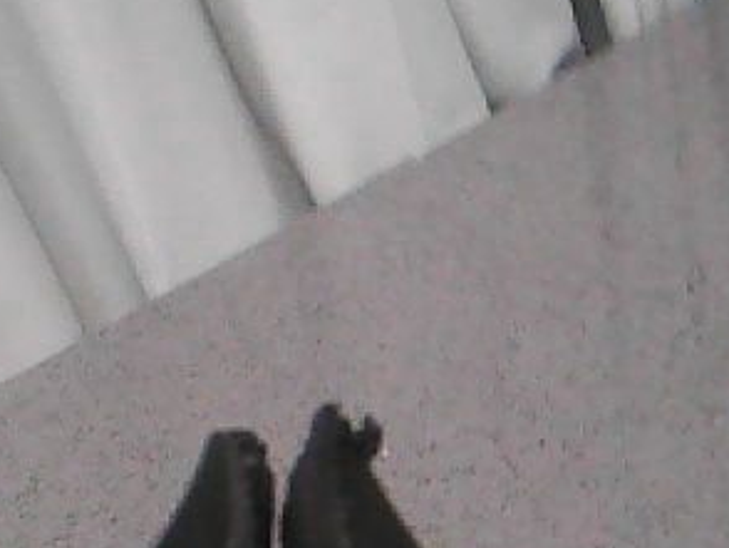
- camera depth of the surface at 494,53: 0.794 metres
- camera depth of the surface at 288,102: 0.685 metres
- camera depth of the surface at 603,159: 0.683 metres
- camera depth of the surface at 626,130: 0.702 metres
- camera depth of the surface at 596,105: 0.733 metres
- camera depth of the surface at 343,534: 0.093 metres
